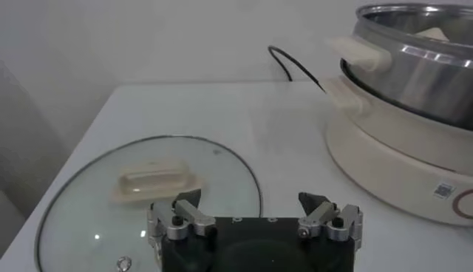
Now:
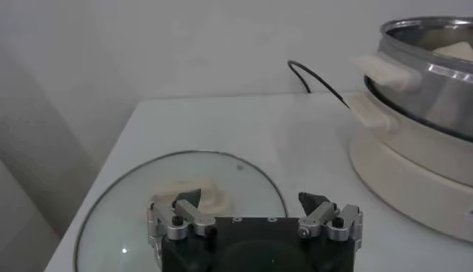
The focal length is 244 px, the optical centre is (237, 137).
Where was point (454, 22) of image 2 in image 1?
[426, 9]
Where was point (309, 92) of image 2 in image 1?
[290, 80]
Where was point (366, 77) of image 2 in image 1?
[342, 60]
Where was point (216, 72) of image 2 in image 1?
[195, 57]
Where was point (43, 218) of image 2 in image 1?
[11, 209]
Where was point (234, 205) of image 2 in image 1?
[209, 188]
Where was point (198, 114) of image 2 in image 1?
[176, 100]
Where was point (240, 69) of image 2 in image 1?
[220, 55]
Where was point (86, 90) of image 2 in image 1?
[57, 73]
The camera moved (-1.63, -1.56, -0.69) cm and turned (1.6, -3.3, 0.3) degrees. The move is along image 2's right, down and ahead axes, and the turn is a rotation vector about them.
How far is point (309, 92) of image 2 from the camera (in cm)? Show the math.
Same point in image 1: (290, 80)
Lens distortion: small
Without the rotation = (290, 80) rotated by (-1.6, 3.3, -0.3) degrees = (304, 86)
Shift in y = 86 − 92 = -6 px, too small to triangulate
Depth by eye ≈ 66.9 cm
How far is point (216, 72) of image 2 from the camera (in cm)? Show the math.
Same point in image 1: (195, 57)
Lens distortion: small
Without the rotation = (195, 57) rotated by (-1.6, 3.3, -0.3) degrees = (209, 65)
Shift in x = 209 − 216 = -7 px, too small to triangulate
Depth by eye ≈ 62.0 cm
